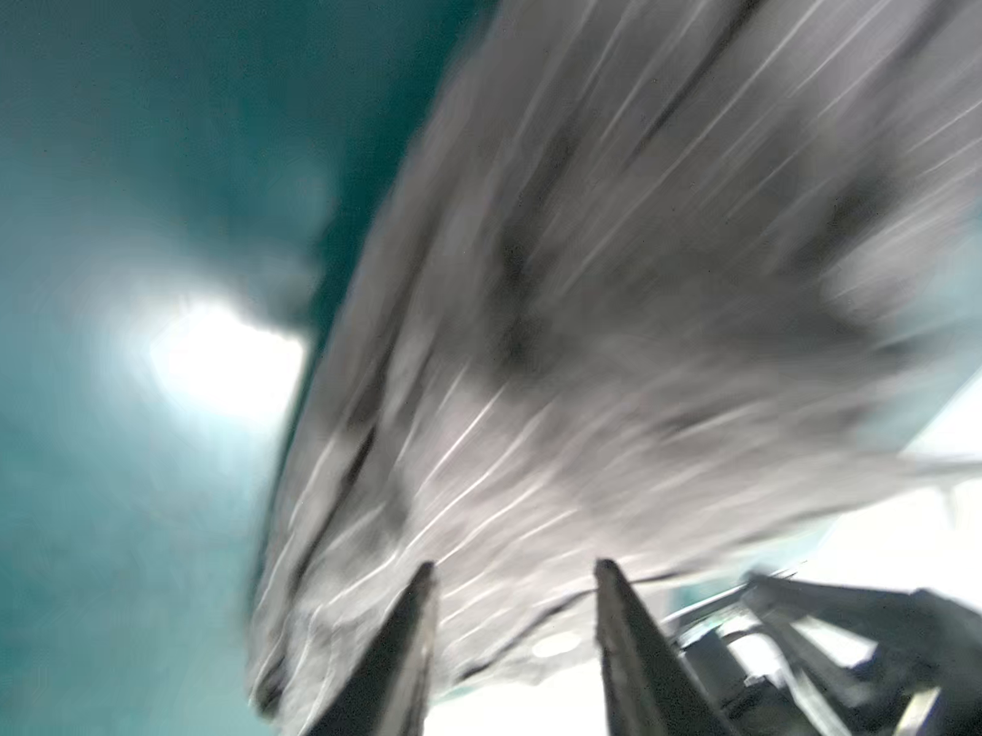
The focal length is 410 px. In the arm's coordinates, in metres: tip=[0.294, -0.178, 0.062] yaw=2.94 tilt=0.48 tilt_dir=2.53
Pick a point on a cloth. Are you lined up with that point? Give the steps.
Cloth: pixel (500, 433)
Going straight down, the gripper lands at: (446, 441)
Offset right in the image ≈ 0.017 m
Offset up in the image ≈ -0.003 m
Image right, in the arm's axes = (cos(yaw), sin(yaw)) = (cos(2.94), sin(2.94)) = (-0.980, 0.200)
Image up, in the arm's axes = (-sin(yaw), cos(yaw)) = (-0.200, -0.980)
Move = offset right × image right + offset up × image up = 0.017 × (-0.980, 0.200) + (-0.003) × (-0.200, -0.980) = (-0.016, 0.006) m
Target = tip + move = (0.294, -0.178) + (-0.016, 0.006) = (0.278, -0.172) m
Length of the move = √((-0.016)² + 0.006²) = 0.017 m
Lined up (within 0.02 m)? 0.017 < 0.02, so yes
